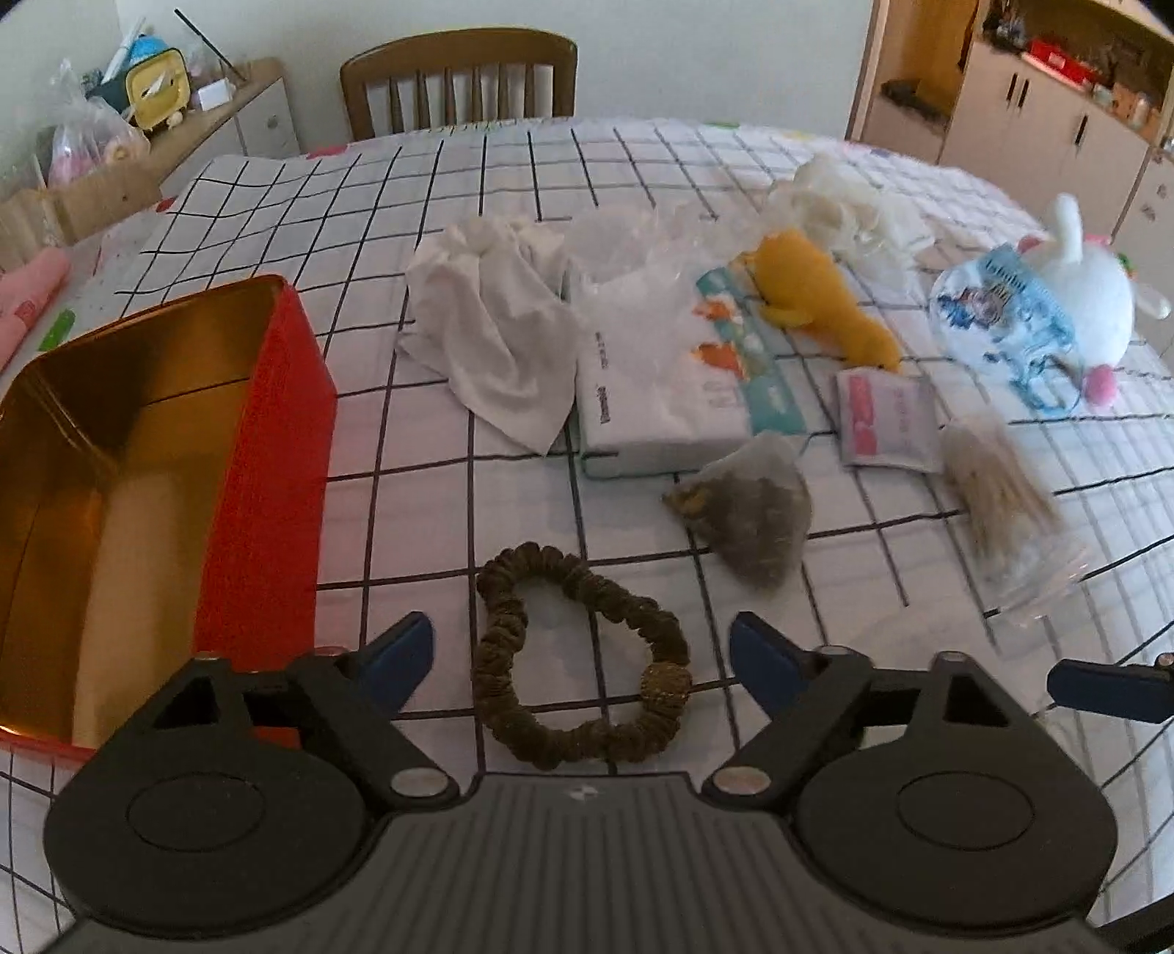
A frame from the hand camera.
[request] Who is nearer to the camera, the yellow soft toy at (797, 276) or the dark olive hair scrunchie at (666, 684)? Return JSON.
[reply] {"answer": "dark olive hair scrunchie"}
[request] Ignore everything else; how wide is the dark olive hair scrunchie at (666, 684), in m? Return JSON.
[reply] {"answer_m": 0.063}
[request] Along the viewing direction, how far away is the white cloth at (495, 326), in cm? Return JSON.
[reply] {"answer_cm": 23.3}
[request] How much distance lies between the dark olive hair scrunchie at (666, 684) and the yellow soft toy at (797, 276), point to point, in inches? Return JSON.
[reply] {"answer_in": 8.1}
